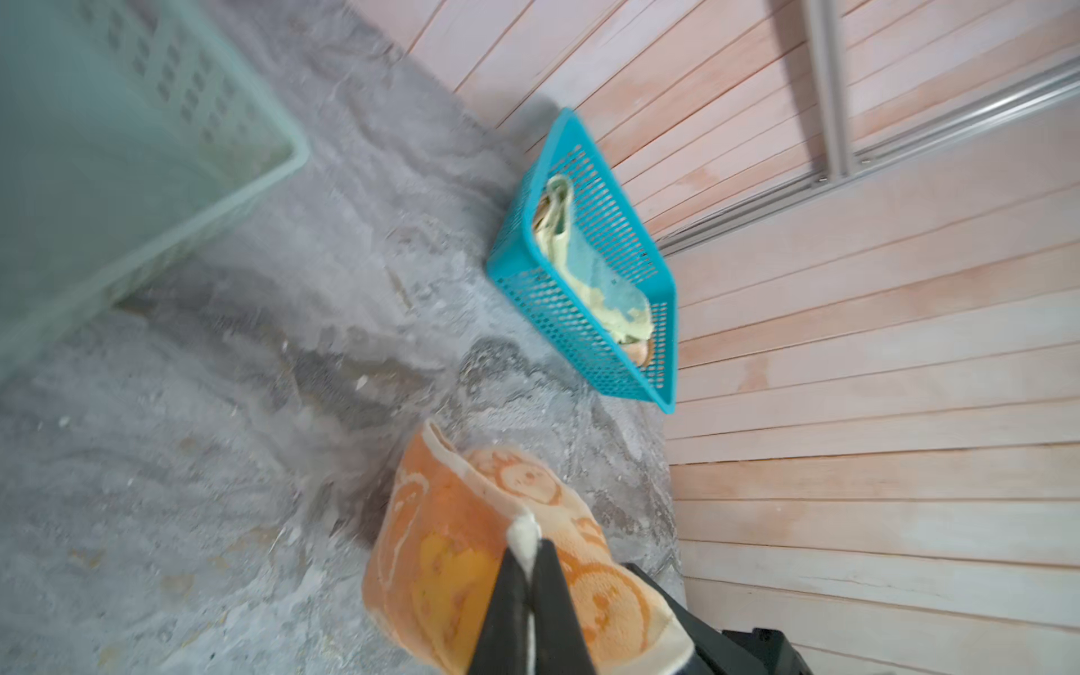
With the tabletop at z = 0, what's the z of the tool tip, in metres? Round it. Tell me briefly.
The drop is 0.24 metres.
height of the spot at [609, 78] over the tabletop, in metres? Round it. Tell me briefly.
Its height is 0.15 metres.
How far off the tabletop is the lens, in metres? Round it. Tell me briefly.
The camera is at 0.31 metres.
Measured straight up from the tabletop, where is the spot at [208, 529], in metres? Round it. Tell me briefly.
Its height is 0.00 metres.
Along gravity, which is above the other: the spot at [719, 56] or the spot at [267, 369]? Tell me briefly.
It's the spot at [719, 56].
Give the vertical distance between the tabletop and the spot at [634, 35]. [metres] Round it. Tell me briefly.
It's 0.20 metres up.
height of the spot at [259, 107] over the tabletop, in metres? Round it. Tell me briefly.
Its height is 0.08 metres.
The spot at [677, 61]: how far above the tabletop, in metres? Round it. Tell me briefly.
It's 0.22 metres up.
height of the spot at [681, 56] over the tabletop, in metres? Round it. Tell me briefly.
Its height is 0.23 metres.
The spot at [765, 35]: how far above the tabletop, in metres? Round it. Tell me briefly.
It's 0.32 metres up.
